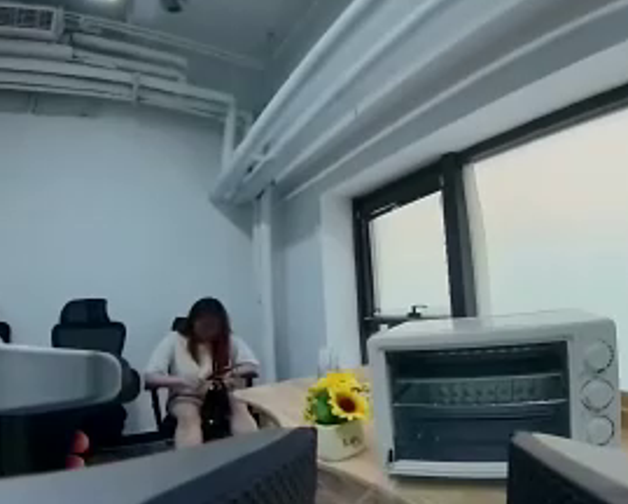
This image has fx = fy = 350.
**Question:** Compare the depth of pixel (444, 437) and pixel (271, 262); which is closer to the camera?
**Answer:** pixel (444, 437)

**Question:** Estimate how far from the lens pixel (131, 1) is. Measure in meters.
**Answer:** 2.23 m

**Question:** In this picture, how far from the camera is pixel (124, 113)? Measure in meters.
**Answer:** 2.81 m

**Question:** How far is pixel (414, 446) from where the picture was taken? Measure in meters.
**Answer:** 0.57 m

**Question:** How long would a straight line from pixel (243, 82) to pixel (444, 437) be? Measure in meters.
**Answer:** 3.11 m

**Question:** Pixel (131, 1) and pixel (561, 26): distance? Measure in meters.
**Answer:** 2.76 m

**Question:** Give an estimate of the distance between pixel (124, 113) and pixel (414, 446). Measure in meters.
**Answer:** 3.22 m

**Question:** Can you tell if pixel (561, 26) is closer to the camera than pixel (243, 82)?
**Answer:** yes

